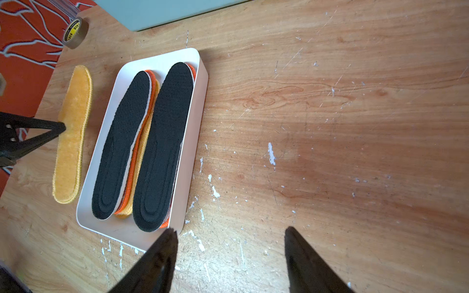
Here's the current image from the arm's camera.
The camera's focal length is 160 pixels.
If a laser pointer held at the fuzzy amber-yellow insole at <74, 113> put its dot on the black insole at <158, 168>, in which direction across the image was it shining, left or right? right
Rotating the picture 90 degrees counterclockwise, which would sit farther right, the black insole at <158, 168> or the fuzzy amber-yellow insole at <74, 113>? the black insole
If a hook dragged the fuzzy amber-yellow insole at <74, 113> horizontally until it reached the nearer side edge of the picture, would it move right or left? left
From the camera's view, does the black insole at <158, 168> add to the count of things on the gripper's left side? yes
